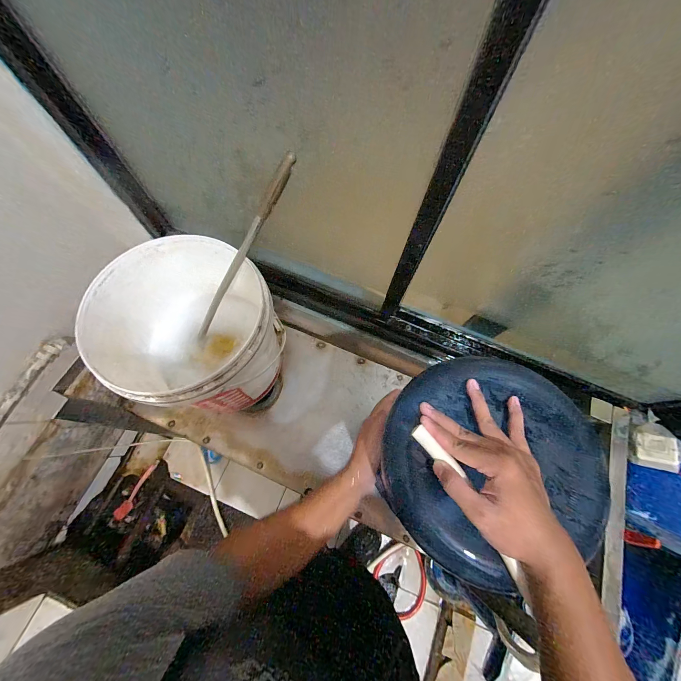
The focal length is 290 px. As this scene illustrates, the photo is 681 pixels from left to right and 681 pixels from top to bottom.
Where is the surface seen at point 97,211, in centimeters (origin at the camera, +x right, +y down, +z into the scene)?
(-76.3, -40.4, 89.9)

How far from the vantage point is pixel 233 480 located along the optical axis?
1.336 m

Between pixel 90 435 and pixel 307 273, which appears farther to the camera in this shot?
pixel 90 435

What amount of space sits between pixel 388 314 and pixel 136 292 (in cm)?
58.7

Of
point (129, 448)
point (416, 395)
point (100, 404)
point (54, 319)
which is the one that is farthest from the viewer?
point (129, 448)

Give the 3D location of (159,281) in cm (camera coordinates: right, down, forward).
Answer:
(-37.8, -12.3, 59.7)

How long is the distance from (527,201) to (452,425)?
72.8 centimetres

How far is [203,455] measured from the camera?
50.95 inches

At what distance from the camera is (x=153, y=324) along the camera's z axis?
0.622 meters

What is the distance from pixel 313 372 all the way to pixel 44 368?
31.78 inches

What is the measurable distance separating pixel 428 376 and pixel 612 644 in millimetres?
278

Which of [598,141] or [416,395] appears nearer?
[416,395]

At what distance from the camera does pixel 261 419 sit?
727mm

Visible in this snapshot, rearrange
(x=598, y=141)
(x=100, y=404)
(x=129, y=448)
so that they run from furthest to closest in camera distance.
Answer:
1. (x=129, y=448)
2. (x=100, y=404)
3. (x=598, y=141)

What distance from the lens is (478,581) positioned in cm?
32.5

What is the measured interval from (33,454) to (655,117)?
175.3 cm

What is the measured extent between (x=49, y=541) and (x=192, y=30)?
5.343 feet

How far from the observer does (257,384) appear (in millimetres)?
686

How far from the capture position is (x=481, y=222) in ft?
2.851

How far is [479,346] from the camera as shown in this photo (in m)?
0.729

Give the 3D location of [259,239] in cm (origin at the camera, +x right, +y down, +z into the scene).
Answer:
(-19.5, -24.3, 69.1)

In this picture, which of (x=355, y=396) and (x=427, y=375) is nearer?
(x=427, y=375)

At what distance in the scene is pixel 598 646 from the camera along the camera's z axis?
24.0cm
